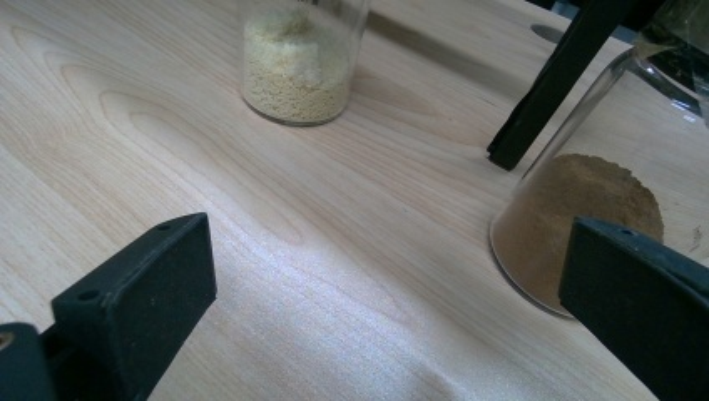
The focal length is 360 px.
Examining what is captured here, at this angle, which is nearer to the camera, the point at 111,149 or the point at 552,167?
the point at 552,167

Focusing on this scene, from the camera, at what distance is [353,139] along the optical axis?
186 millimetres

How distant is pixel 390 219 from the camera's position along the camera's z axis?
155 millimetres

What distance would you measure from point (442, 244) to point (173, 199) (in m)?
0.11

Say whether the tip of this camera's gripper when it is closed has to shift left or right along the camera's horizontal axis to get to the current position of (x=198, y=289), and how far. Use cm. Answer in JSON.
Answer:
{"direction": "left", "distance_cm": 4.5}

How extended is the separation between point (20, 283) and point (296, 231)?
85 mm

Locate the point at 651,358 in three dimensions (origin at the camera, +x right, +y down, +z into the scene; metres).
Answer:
(0.054, 0.028, 0.065)

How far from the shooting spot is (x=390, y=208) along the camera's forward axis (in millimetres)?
159

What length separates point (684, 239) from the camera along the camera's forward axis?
0.334 feet

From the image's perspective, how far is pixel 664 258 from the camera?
0.217 feet

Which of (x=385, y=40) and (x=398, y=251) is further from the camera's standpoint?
(x=385, y=40)

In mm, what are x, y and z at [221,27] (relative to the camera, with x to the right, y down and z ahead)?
(-86, -115, 237)

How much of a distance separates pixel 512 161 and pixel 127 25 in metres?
0.23

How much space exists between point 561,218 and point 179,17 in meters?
0.25

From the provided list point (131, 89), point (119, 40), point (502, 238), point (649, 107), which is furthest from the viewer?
point (119, 40)

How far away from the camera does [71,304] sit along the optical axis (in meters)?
0.05

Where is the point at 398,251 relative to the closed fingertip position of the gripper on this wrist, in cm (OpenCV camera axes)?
(0.9, 1.2, 3.2)

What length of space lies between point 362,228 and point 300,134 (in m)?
0.06

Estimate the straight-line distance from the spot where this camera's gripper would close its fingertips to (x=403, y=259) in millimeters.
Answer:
35

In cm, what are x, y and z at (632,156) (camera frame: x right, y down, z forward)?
(7.8, -1.3, 10.0)

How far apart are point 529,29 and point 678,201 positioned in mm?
335

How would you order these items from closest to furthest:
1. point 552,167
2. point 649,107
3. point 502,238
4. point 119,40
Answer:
1. point 649,107
2. point 552,167
3. point 502,238
4. point 119,40

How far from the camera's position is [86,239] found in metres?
0.12

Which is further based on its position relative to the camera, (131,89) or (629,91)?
(131,89)

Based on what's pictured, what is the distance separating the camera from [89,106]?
0.16 metres

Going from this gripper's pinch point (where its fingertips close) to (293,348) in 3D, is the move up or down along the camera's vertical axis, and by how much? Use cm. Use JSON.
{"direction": "down", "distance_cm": 3.7}

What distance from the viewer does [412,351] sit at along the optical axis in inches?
4.65
